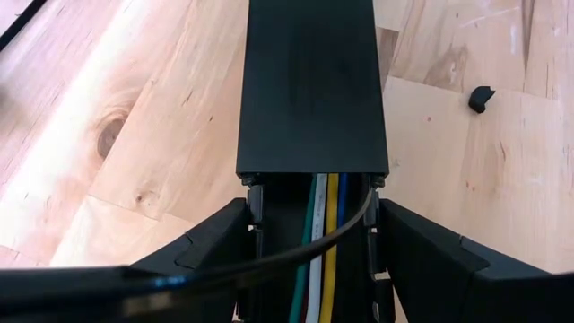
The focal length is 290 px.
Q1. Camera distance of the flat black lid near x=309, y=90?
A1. Close to 10 cm.

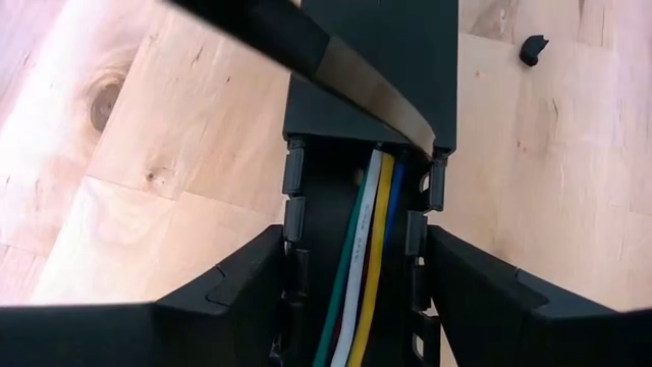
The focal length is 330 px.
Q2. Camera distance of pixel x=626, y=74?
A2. Close to 15 cm.

